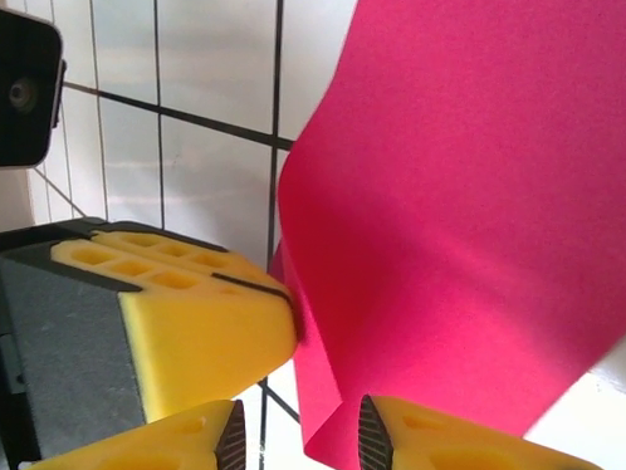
[request] What's nearer the camera in this picture, the surface at x=504, y=125 or the surface at x=60, y=216?
[reply] the surface at x=504, y=125
[request] Length of the straight line joining the surface at x=504, y=125 and the surface at x=614, y=132?
[reply] 0.8 in
[request] How far back from the surface at x=459, y=469 is the surface at x=396, y=348 along the optical axis?
[reply] 2.7 in
[request] In this picture, how far from the camera is the surface at x=439, y=460?
[reply] 2.7 in
[request] What distance is the surface at x=99, y=445 from the camera at?
[reply] 2.8 in
